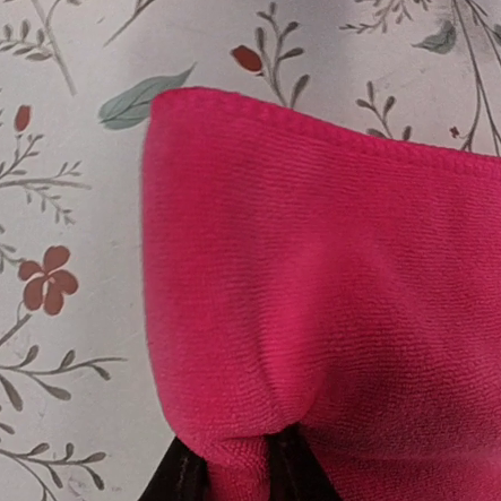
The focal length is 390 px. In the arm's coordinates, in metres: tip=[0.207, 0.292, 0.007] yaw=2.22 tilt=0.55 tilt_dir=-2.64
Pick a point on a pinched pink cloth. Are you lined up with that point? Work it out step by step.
Pinched pink cloth: at (383, 295)
Going straight down, the gripper lands at: (236, 433)
Offset right in the image: about 0.036 m
Offset up in the image: about 0.036 m
Image right, in the arm's axes = (cos(yaw), sin(yaw)) = (cos(2.22), sin(2.22)) = (-0.605, 0.797)
Image up, in the arm's axes = (-sin(yaw), cos(yaw)) = (-0.797, -0.605)
Move = offset right * image right + offset up * image up = 0.036 * (-0.605, 0.797) + 0.036 * (-0.797, -0.605) = (-0.050, 0.007) m
Target = tip + move = (0.207, 0.292) + (-0.050, 0.007) = (0.157, 0.299) m
Length of the move = sqrt((-0.050)^2 + 0.007^2) = 0.050 m
Lined up (within 0.02 m)? 0.050 >= 0.02, so no
